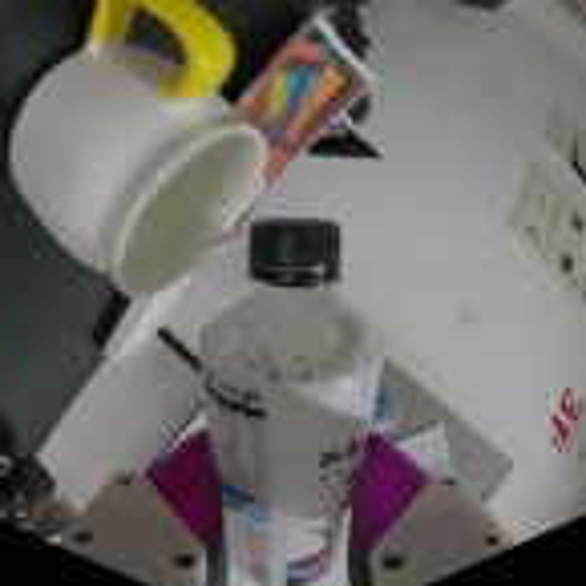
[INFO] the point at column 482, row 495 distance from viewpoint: 1063 mm.
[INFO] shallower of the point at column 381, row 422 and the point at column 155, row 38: The point at column 155, row 38.
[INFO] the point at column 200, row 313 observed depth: 1105 mm.
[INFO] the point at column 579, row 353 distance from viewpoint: 1221 mm.
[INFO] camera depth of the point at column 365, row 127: 1302 mm.
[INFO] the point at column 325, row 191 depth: 1233 mm.
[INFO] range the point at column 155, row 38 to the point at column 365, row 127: 1344 mm.
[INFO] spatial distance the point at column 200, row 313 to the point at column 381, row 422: 694 mm.
